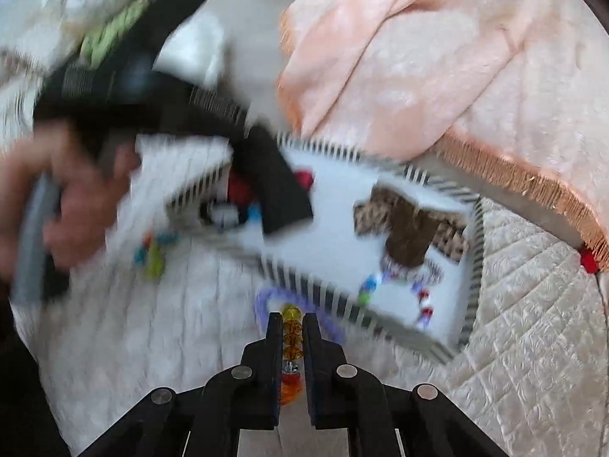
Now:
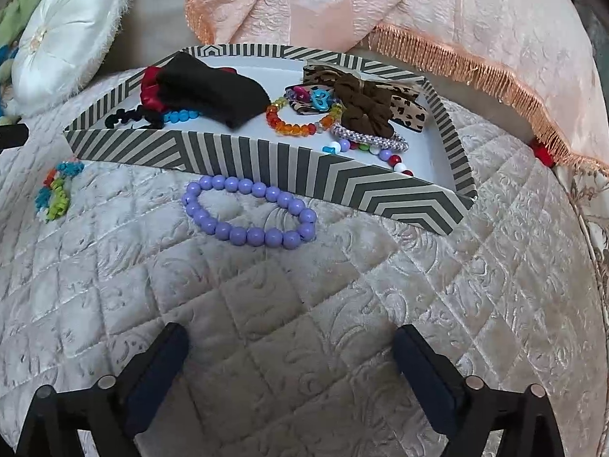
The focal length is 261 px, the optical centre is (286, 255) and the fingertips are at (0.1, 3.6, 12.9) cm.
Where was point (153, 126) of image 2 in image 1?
[240, 220]
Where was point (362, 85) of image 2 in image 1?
[416, 214]
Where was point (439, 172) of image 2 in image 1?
[459, 307]
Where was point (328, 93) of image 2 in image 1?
[386, 216]
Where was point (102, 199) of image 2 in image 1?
[193, 275]
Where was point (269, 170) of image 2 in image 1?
[320, 297]
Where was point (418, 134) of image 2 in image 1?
[454, 266]
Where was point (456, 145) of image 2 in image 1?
[478, 285]
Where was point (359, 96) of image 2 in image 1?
[410, 225]
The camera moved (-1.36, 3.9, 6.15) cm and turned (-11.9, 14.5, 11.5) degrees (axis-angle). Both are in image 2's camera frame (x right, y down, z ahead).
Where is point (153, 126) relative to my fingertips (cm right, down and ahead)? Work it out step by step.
In image 1: (240, 220)
Lens distortion: too large to triangulate
Depth ≈ 18.5 cm
Right of the camera ≈ -11.6 cm
Down from the camera ≈ -11.2 cm
Offset = (right, down, depth) - fingertips = (-11.6, -11.2, 18.5) - (0.1, 3.6, 12.9) = (-11.7, -14.8, 5.6) cm
Would the fingertips close on that exact spot? no
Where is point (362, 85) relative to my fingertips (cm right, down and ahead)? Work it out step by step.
In image 1: (416, 214)
Lens distortion: too large to triangulate
Depth ≈ 19.8 cm
Right of the camera ≈ 7.1 cm
Down from the camera ≈ -15.9 cm
Offset = (right, down, depth) - fingertips = (7.1, -15.9, 19.8) - (0.1, 3.6, 12.9) = (7.0, -19.5, 6.9) cm
Would the fingertips close on that exact spot? no
